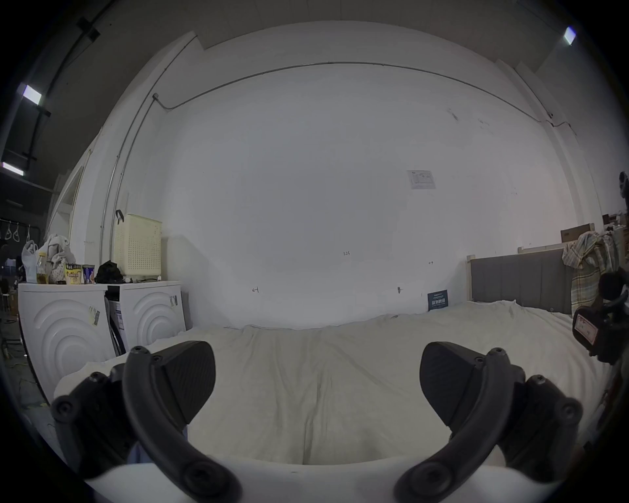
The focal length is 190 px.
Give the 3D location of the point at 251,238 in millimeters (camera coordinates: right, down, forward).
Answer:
(-457, -100, 1287)

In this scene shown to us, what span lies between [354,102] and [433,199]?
113.8 cm

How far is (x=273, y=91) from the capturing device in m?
1.419

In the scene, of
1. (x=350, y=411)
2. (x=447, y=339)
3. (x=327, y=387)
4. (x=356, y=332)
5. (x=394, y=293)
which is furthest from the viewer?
(x=394, y=293)

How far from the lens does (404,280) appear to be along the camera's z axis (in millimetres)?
1180

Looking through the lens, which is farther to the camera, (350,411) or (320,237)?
(320,237)

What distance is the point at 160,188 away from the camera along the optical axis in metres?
1.428

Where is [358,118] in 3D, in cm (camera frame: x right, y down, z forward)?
(37.7, -115.6, 132.3)

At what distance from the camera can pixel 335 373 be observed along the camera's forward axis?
1.721 feet

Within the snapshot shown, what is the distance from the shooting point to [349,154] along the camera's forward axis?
4.245ft

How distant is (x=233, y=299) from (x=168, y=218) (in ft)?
3.336

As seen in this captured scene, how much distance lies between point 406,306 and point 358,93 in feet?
6.349

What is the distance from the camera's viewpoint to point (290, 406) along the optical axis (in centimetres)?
37.1

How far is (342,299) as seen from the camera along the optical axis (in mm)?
1196

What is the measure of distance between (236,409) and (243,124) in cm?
196.0

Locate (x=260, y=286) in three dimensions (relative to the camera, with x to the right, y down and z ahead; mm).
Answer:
(-377, 240, 1247)

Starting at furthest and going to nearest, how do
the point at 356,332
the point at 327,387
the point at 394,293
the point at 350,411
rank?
the point at 394,293, the point at 356,332, the point at 327,387, the point at 350,411

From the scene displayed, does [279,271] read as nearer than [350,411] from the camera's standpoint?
No

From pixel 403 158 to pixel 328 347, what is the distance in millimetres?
1427

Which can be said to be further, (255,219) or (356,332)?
(255,219)

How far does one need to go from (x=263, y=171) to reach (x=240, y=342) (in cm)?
119.8

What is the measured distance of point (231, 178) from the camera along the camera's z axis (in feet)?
4.418

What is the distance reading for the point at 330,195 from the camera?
1272 millimetres
